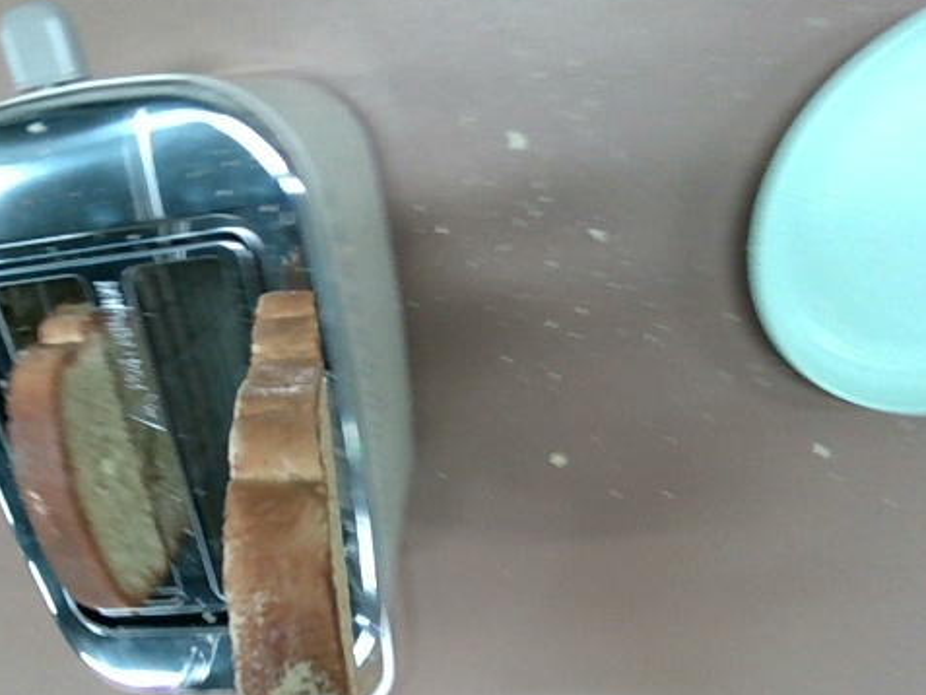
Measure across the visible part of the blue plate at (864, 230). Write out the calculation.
Physical span ≈ 17.6 cm
Edges: (863, 51), (863, 404)
Span in the image = 404 - 51 = 353 px
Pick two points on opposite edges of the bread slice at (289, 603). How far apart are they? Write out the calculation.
Physical span ≈ 1.7 cm
Edges: (229, 610), (345, 598)
Span in the image = √((345 - 229)² + (610 - 598)²) = 117 px
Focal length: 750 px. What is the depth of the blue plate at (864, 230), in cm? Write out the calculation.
Depth = focal length × physical span / span in the image = 750 × 17.6 / 353 = 37.4 cm
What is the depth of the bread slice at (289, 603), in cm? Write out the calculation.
Depth = focal length × physical span / span in the image = 750 × 1.7 / 117 = 10.9 cm
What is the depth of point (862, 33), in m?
0.346
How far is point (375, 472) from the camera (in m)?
0.300
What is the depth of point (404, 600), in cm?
52.5
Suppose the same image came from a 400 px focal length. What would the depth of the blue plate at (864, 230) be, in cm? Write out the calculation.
Depth = focal length × physical span / span in the image = 400 × 17.6 / 353 = 19.9 cm
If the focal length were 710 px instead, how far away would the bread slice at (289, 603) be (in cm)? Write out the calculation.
Depth = focal length × physical span / span in the image = 710 × 1.7 / 117 = 10.3 cm
